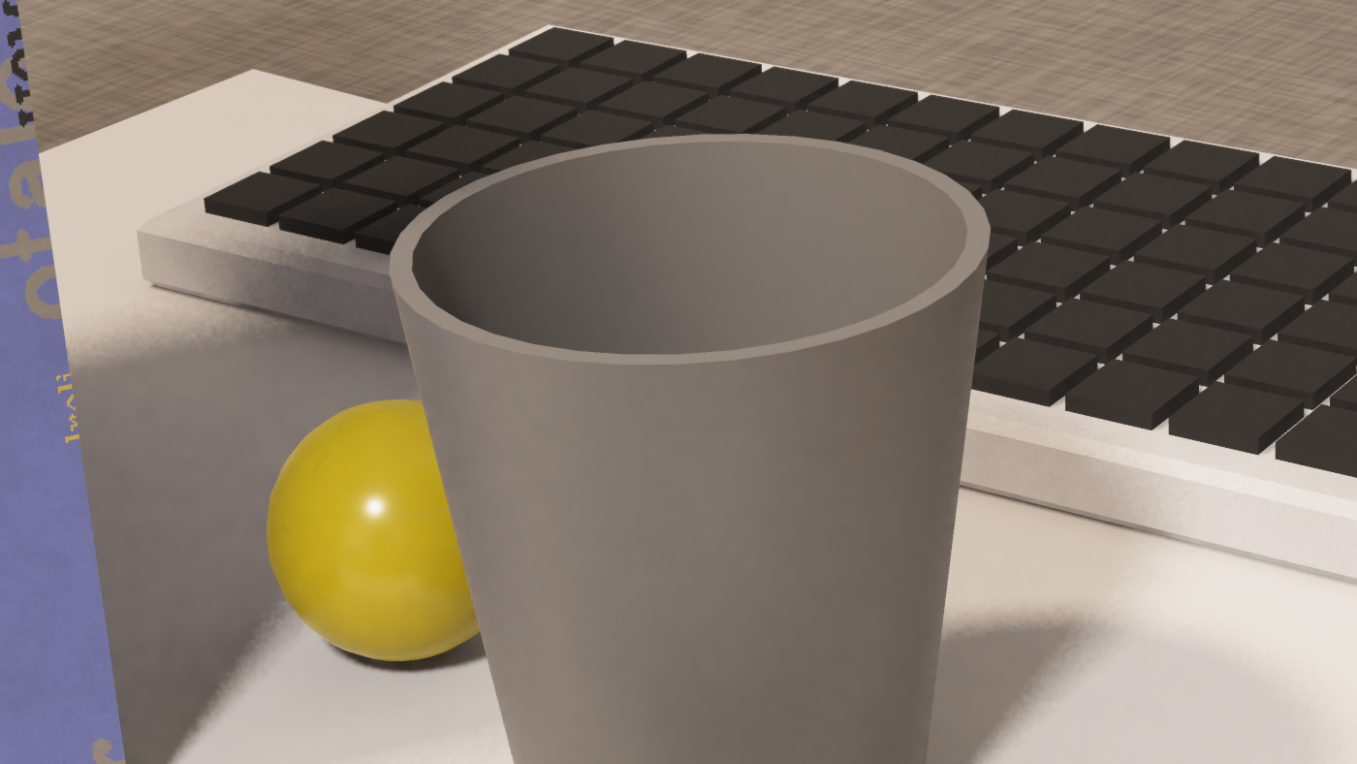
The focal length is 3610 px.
Give me the range from the camera to the cup at (704, 477).
It's about 44.7 centimetres away.

How far into the scene is the ball at (370, 536), counting from the camera?
Its depth is about 53.1 centimetres.

How much distance lies between the cup at (704, 477) and the ball at (370, 536), point to point?
That's roughly 9.8 centimetres.

What's the depth of point (433, 321) in this frame?
Somewhere near 45.5 centimetres.

Estimate how far from the lens point (617, 589) is.
Approximately 45.9 centimetres.

distance from camera to point (170, 270)?
The depth is 69.2 centimetres.

If you stretched a string from point (1319, 4) straight to point (504, 652), how long would it be?
It's about 38.9 centimetres.

